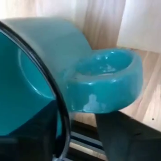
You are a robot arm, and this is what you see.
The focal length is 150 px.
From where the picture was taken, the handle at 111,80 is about 7.6 cm away.
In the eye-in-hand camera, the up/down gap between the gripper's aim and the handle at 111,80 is 3.0 cm up.
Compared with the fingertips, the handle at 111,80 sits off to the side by 1.5 cm right.
